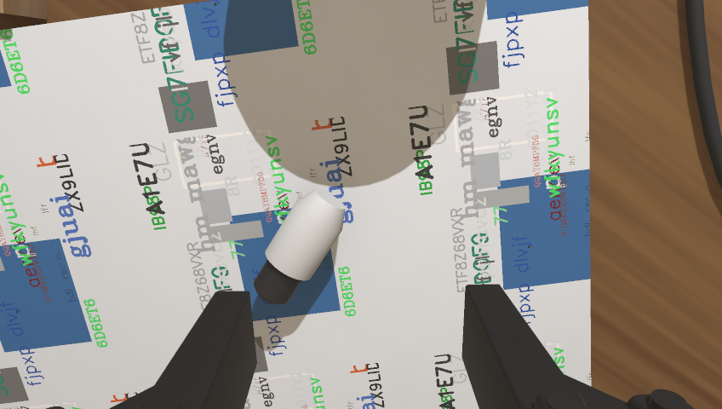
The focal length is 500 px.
<question>I'm wondering how far the book located at (260, 120) is from the plug located at (300, 245).</question>
<answer>Roughly 4.4 cm</answer>
<question>camera to the spot at (650, 325) longer than camera to the spot at (0, 31)? Answer yes or no.</question>
<answer>Yes</answer>
<question>Give the depth of the plug located at (300, 245) relative to the camera.</question>
<answer>Roughly 16.1 cm</answer>
<question>Give me the direct distance from the spot at (66, 284) to the spot at (656, 95).</question>
<answer>Roughly 22.6 cm</answer>
<question>Is it the spot at (656, 95) or the spot at (627, 375) that's farther from the camera?</question>
<answer>The spot at (627, 375)</answer>
<question>How far is it from the spot at (627, 375) over to the spot at (0, 31)?</question>
<answer>Roughly 26.9 cm</answer>
<question>depth from camera for the book located at (260, 120)</question>
<answer>Roughly 16.8 cm</answer>
